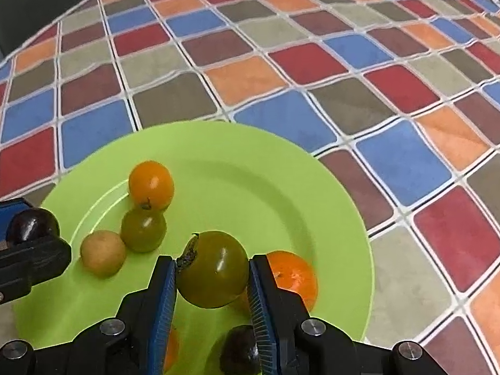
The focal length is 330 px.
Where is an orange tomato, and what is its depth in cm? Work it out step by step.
Position in the image: (152, 185)
Endpoints: (128, 180), (174, 189)
Apparent size = √((174 − 128)² + (189 − 180)²) = 47 px
Physical size ≈ 3.1 cm
Depth = focal length × physical size ÷ apparent size = 330 × 3.1 ÷ 47 = 21.8 cm
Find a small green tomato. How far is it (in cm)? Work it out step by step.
Position in the image: (144, 229)
Endpoints: (120, 228), (166, 234)
Apparent size = √((166 − 120)² + (234 − 228)²) = 46 px
Physical size ≈ 2.8 cm
Depth = focal length × physical size ÷ apparent size = 330 × 2.8 ÷ 46 = 20.1 cm
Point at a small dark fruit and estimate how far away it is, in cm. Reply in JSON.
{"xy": [240, 351], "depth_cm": 14.0}
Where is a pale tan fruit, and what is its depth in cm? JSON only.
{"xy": [103, 253], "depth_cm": 18.0}
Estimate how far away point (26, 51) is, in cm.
42.6
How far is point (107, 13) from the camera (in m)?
0.46
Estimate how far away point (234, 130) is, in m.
0.24
